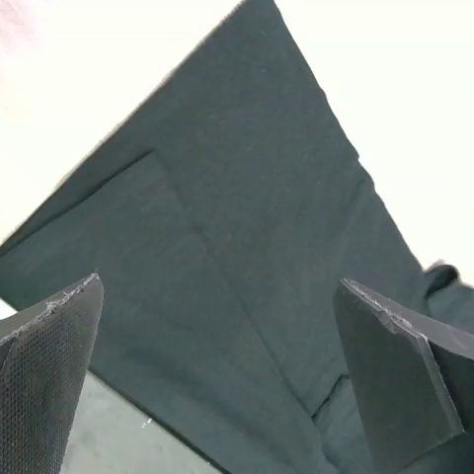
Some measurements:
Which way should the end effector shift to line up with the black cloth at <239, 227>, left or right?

right

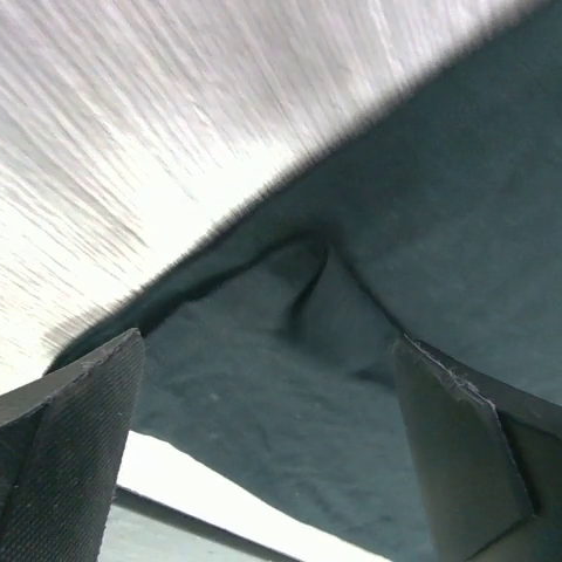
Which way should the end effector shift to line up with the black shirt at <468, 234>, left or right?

right

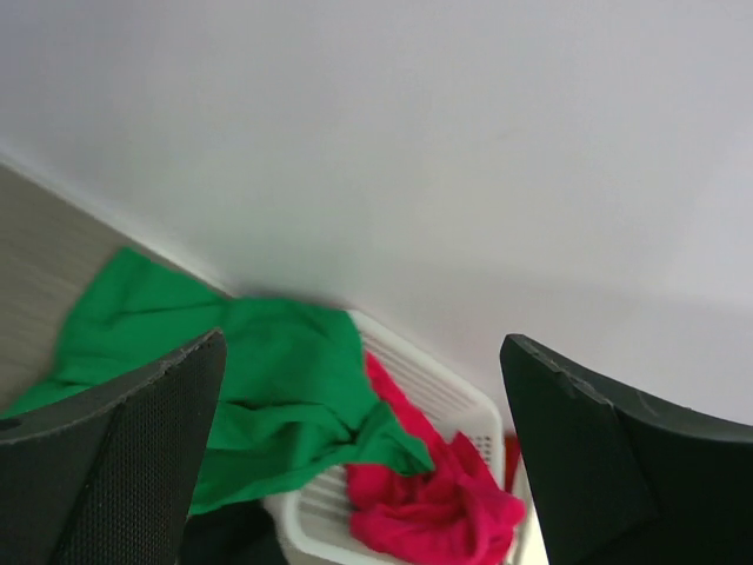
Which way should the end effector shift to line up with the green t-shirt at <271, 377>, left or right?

left

